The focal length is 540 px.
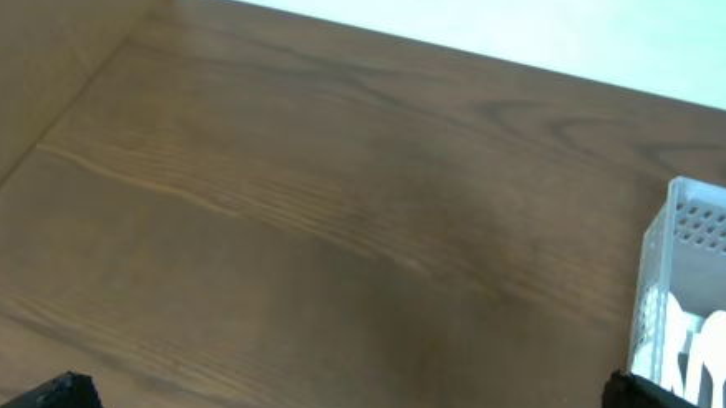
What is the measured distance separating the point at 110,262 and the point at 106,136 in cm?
18.4

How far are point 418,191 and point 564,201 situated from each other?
0.17m

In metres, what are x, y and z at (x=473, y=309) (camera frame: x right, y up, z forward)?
(0.111, -0.107, 0.547)

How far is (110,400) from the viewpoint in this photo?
49.3cm

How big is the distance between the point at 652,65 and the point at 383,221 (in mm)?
393

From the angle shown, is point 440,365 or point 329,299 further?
point 329,299

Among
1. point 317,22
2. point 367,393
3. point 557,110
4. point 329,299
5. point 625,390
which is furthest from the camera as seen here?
point 317,22

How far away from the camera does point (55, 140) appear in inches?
26.18

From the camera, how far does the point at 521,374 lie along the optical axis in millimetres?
512

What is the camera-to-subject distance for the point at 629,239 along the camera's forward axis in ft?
1.94

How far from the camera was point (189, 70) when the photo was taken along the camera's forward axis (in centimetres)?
73.3

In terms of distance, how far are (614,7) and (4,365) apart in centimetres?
76.0

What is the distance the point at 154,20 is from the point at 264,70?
206mm

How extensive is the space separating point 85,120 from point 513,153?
1.781 feet

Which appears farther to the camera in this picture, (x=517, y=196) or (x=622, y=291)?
(x=517, y=196)

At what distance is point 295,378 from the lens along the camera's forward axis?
507 millimetres

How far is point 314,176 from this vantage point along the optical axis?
63.6 centimetres

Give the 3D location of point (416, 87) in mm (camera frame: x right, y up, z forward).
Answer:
(71, 154, 718)

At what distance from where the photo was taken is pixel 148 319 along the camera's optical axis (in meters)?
0.54

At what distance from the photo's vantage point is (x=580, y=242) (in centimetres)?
59.1

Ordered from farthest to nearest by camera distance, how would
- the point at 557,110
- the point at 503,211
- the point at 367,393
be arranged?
the point at 557,110, the point at 503,211, the point at 367,393

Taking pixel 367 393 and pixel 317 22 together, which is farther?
pixel 317 22

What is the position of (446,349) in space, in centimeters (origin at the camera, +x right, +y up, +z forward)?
(8.1, -14.1, 52.4)
